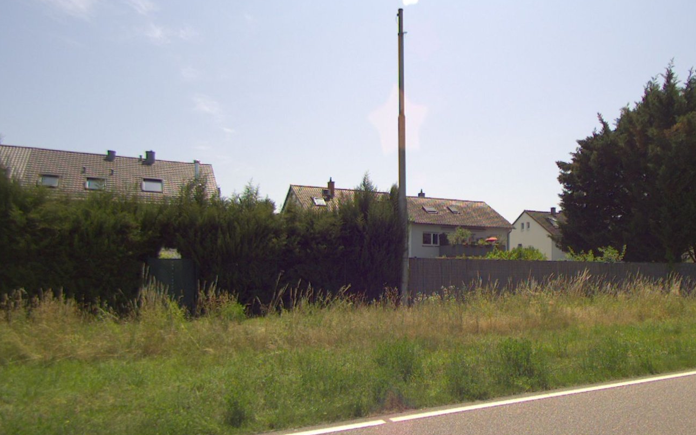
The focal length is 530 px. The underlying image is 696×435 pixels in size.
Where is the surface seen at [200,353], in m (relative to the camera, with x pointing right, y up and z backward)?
(-2.12, -1.91, -7.94)

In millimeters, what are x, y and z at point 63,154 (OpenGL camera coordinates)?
(-21390, 4494, -44267)

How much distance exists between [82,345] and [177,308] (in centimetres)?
157

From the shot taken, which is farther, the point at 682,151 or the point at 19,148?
the point at 19,148

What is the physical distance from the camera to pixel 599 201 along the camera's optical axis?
90.6 ft

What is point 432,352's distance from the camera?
8.30 m

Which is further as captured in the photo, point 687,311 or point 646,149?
point 646,149

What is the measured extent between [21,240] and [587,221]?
2524cm

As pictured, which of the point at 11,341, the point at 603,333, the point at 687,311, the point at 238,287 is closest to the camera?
the point at 11,341

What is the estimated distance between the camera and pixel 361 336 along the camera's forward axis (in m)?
9.40

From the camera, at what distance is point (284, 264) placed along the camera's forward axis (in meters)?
17.5

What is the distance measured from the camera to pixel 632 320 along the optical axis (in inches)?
471

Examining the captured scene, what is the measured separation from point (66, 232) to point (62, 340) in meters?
7.88

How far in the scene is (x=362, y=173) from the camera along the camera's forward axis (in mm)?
19140

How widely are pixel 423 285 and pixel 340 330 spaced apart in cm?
952

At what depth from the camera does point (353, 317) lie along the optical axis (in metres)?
10.2

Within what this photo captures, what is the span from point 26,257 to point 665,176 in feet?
78.4

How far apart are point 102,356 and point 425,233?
5080 centimetres

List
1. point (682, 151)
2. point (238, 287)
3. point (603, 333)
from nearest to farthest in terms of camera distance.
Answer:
point (603, 333), point (238, 287), point (682, 151)

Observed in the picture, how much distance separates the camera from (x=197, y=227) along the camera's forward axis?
52.7 ft

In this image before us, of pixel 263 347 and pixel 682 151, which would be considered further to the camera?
pixel 682 151

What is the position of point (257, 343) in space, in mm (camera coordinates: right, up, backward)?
(-1472, -1993, -8877)

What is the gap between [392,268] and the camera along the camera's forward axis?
1811cm
